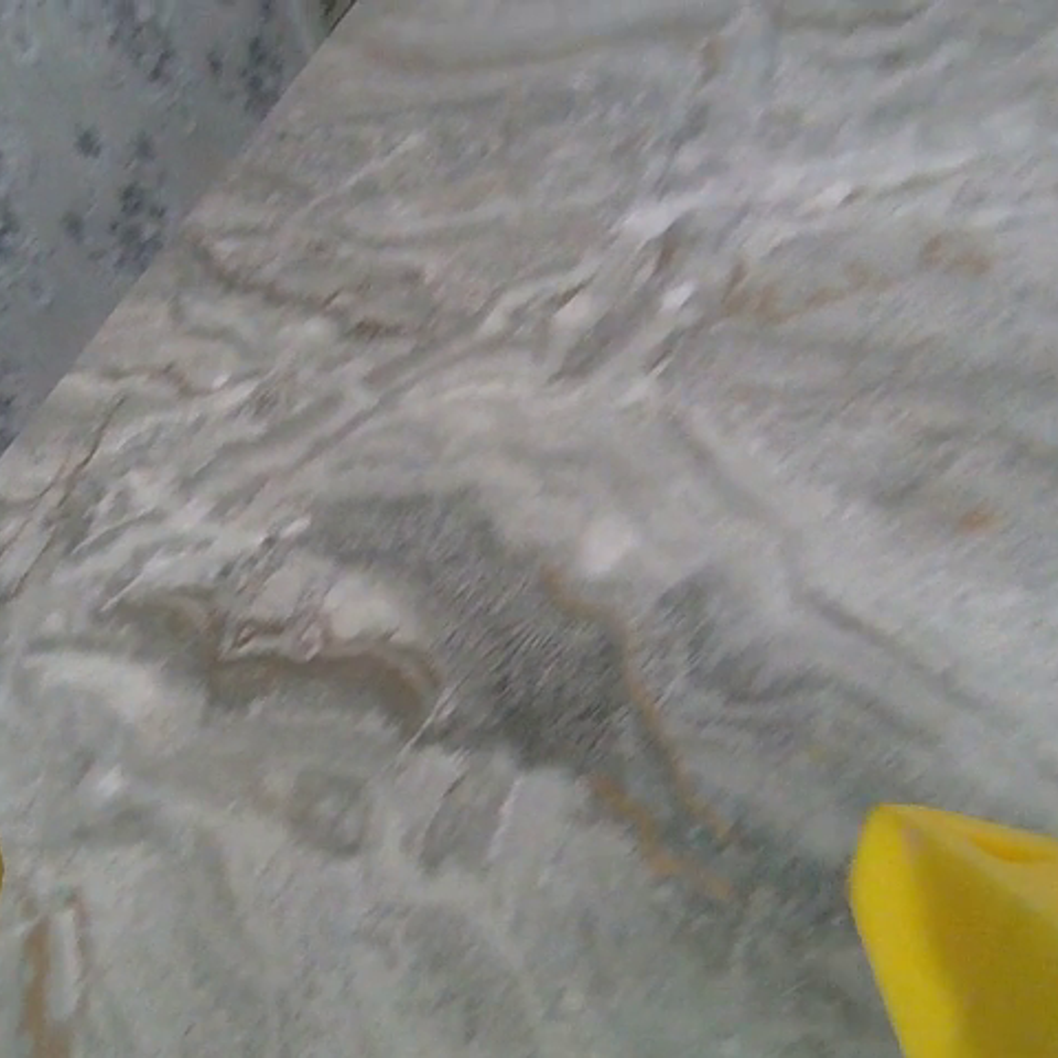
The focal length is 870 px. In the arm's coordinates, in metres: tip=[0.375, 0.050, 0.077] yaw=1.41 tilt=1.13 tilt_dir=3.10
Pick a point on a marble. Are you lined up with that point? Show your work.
Marble: pixel (567, 497)
Where the gripper would land if it went straight down: (518, 971)
Error right in the image ≈ 0.018 m
Error up in the image ≈ 0.094 m
Image right, in the arm's axes = (cos(yaw), sin(yaw)) = (cos(1.41), sin(1.41)) = (0.160, 0.987)
Image up, in the arm's axes = (-sin(yaw), cos(yaw)) = (-0.987, 0.160)
Move = error right × image right + error up × image up = 0.018 × (0.160, 0.987) + 0.094 × (-0.987, 0.160) = (-0.090, 0.033) m
New position = tip + move = (0.375, 0.050) + (-0.090, 0.033) = (0.285, 0.083) m
Distance to move = √((-0.090)² + 0.033²) = 0.096 m
Lined up (within 0.02 m)? 0.096 ≥ 0.02, so no
